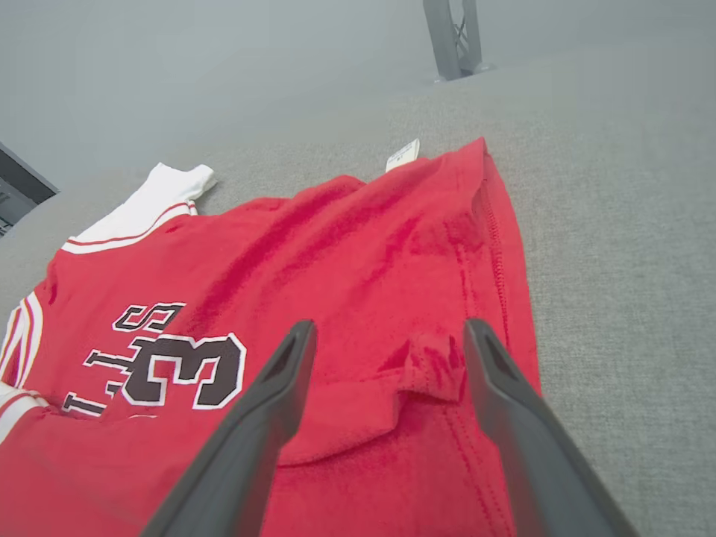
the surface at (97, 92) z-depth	73.5 cm
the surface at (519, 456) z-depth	6.6 cm
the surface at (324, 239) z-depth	22.6 cm
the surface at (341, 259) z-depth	21.5 cm
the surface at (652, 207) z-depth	17.4 cm
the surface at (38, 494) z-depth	19.2 cm
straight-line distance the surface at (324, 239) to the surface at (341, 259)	2.0 cm
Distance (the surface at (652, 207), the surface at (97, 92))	89.7 cm
